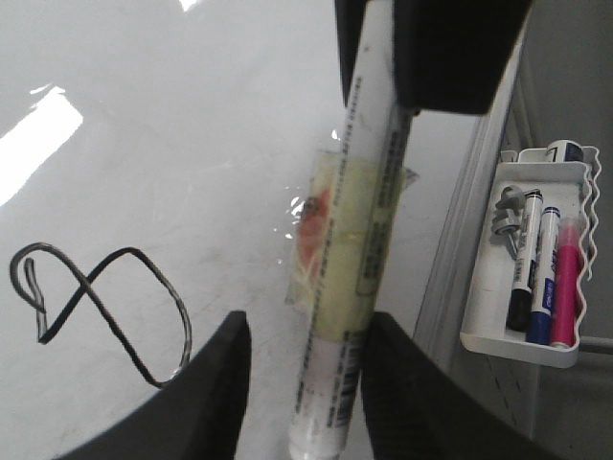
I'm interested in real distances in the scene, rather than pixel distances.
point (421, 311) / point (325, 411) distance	6 inches.
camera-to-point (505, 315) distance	16 inches.
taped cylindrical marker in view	Yes.
